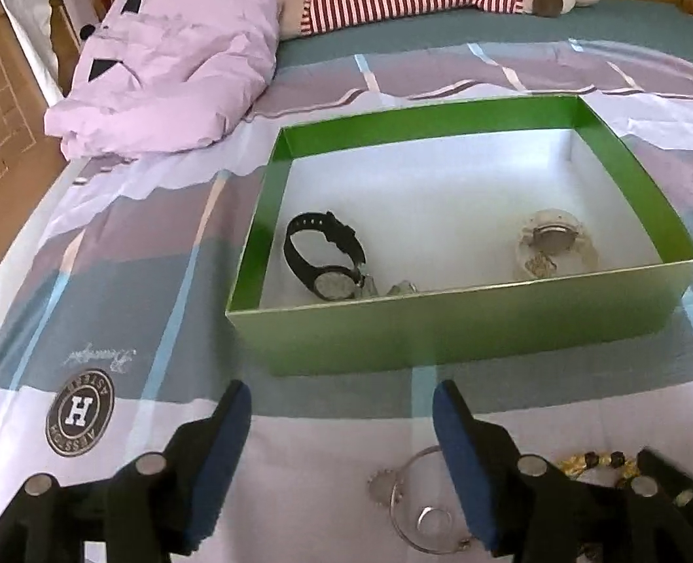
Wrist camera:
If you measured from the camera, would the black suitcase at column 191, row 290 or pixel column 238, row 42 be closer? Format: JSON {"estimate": null}
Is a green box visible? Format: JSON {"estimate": true}
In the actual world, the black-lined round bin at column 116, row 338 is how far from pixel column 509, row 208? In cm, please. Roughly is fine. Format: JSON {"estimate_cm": null}
